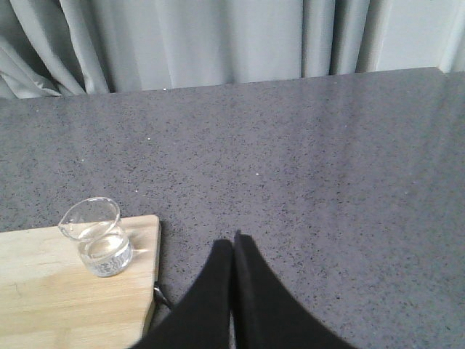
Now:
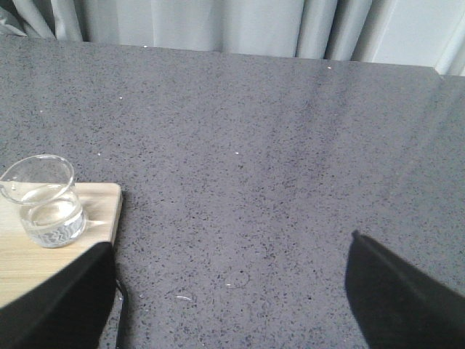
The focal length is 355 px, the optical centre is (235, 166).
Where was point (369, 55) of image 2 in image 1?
[372, 64]
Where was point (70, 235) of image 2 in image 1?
[121, 264]
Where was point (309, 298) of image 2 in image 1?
[338, 298]
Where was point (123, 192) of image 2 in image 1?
[161, 221]
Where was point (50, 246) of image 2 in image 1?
[105, 275]
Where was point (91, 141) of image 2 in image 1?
[128, 180]
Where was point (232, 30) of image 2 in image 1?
[240, 62]
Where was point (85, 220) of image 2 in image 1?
[132, 250]
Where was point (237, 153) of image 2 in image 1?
[257, 174]
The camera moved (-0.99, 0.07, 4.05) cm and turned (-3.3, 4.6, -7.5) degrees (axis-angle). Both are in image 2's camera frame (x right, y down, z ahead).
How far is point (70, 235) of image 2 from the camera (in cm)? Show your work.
Match in image 1: (121, 264)
Lens distortion: small
Corrected for the turn = (121, 264) rotated by (3.3, -4.6, 7.5) degrees = (80, 227)
Parallax in x = 80 - 70 = 10 px
Pixels from centre = 80 - 235 = -155 px
Depth = (focal length · move right - pixels from centre · move ahead) / parallax = (355 · (-0.99) - (-155) · 4.05) / 10 = (-351.45 - (-627.75)) / 10 = 276.3 / 10 = 27.6 cm
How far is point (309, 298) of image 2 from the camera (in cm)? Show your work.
Match in image 1: (338, 298)
Lens distortion: small
Corrected for the turn = (338, 298) rotated by (3.3, -4.6, 7.5) degrees = (290, 283)
Parallax in x = 290 - 309 = -19 px
Pixels from centre = 290 - 235 = 55 px
Depth = (focal length · move right - pixels from centre · move ahead) / parallax = (355 · (-0.99) - 55 · 4.05) / (-19) = (-351.45 - 222.75) / (-19) = -574.2 / (-19) = 30.2 cm
